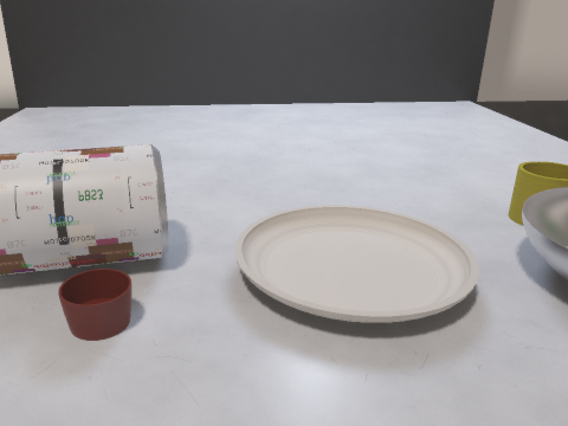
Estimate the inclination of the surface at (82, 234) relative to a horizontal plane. 86°
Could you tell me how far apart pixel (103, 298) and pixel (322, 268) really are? 13cm
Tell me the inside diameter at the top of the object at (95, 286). 3cm
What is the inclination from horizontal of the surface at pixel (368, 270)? 0°
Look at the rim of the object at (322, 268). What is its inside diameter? 13cm
